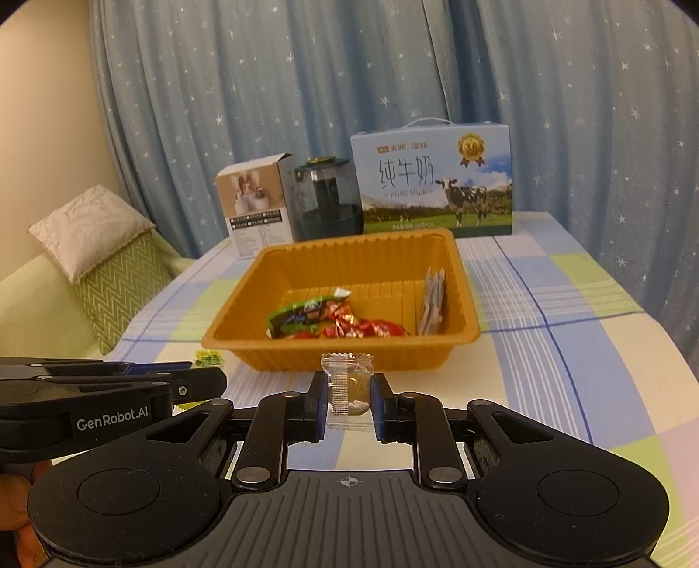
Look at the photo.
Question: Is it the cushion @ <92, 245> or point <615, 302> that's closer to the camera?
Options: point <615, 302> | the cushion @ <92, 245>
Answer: point <615, 302>

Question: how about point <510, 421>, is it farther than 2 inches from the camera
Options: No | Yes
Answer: Yes

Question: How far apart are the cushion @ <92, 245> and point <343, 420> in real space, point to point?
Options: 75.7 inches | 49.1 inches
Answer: 49.1 inches

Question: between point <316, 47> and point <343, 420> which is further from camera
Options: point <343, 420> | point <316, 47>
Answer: point <316, 47>

